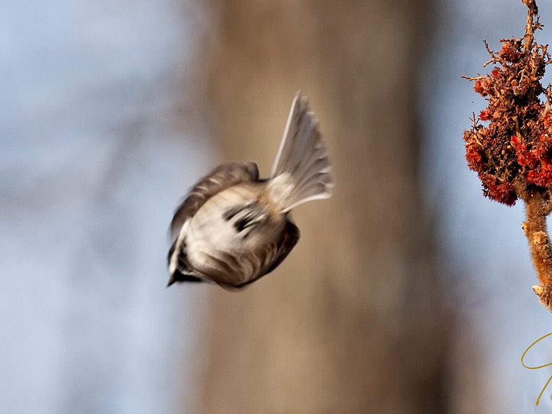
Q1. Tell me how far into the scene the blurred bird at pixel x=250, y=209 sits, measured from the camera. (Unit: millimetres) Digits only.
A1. 587

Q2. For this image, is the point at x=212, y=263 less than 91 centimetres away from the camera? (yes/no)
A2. Yes.

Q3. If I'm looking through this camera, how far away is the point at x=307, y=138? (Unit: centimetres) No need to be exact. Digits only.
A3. 62

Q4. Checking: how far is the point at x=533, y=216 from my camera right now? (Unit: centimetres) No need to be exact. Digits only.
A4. 43

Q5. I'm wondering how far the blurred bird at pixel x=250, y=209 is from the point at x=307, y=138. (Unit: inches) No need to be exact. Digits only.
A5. 2

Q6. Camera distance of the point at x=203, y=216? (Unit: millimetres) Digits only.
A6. 586

